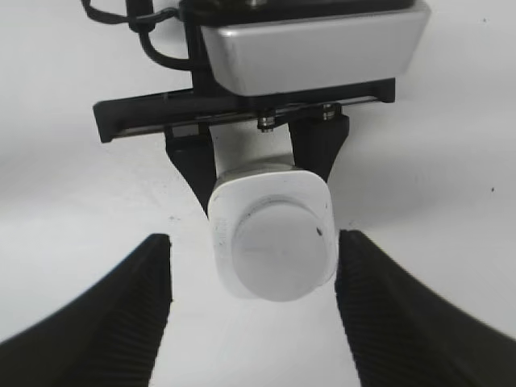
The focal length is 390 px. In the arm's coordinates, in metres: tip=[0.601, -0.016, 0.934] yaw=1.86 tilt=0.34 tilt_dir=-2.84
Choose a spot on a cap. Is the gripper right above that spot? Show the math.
Cap: at (276, 248)
Going straight down, the gripper lands at: (255, 241)
Gap right in the image ≈ 0.008 m
Gap up in the image ≈ -0.002 m
Image right, in the arm's axes = (cos(yaw), sin(yaw)) = (cos(1.86), sin(1.86)) = (-0.285, 0.958)
Image up, in the arm's axes = (-sin(yaw), cos(yaw)) = (-0.958, -0.285)
Move = gap right × image right + gap up × image up = 0.008 × (-0.285, 0.958) + (-0.002) × (-0.958, -0.285) = (0.000, 0.008) m
Goal = tip + move = (0.601, -0.016) + (0.000, 0.008) = (0.601, -0.008) m
Length of the move = √(0.000² + 0.008²) = 0.008 m
Lined up (within 0.02 m)? 0.008 < 0.02, so yes
